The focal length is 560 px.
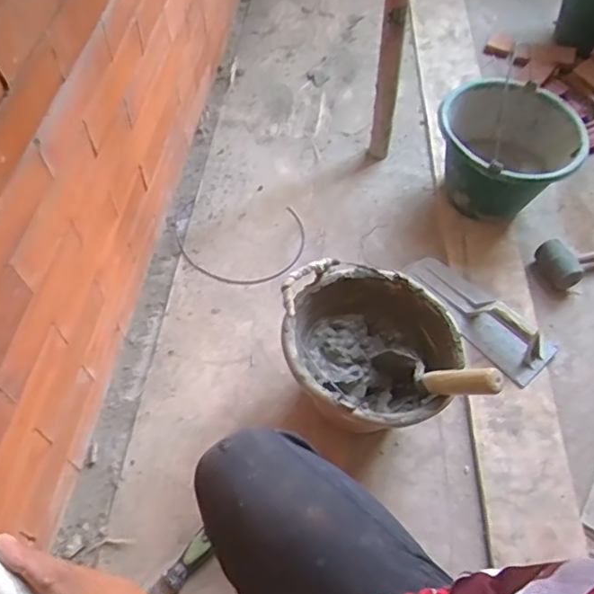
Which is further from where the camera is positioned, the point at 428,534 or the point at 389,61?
the point at 389,61

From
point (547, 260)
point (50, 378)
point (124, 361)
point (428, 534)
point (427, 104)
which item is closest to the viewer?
point (50, 378)

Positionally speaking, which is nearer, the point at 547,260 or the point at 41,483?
the point at 41,483

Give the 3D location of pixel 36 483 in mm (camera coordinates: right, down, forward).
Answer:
(-331, 237, 708)

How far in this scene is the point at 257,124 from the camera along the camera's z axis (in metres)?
1.256

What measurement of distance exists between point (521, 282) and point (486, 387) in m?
0.407

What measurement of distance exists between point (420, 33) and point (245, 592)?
1.308 metres

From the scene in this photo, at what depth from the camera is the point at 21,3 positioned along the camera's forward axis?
57.4 cm

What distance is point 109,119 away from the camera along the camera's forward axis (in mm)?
810

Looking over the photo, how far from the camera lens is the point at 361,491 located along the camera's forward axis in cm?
57.9

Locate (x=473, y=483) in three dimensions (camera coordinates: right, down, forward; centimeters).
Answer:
(26.9, 28.5, 83.7)

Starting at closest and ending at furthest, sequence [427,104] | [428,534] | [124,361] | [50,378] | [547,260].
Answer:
[50,378], [428,534], [124,361], [547,260], [427,104]

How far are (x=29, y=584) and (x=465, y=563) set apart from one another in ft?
2.082

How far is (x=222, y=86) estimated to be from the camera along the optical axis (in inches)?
52.09

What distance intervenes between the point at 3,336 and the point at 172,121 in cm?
61.4

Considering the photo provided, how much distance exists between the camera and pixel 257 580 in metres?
0.537

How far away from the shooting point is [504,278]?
102.9 cm

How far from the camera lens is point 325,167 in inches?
46.44

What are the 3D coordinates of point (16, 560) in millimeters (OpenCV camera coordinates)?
(-165, 155, 326)

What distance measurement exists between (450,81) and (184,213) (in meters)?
0.707

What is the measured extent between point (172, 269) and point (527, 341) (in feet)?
2.095

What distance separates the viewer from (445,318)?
0.833 m

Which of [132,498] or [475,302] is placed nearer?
[132,498]
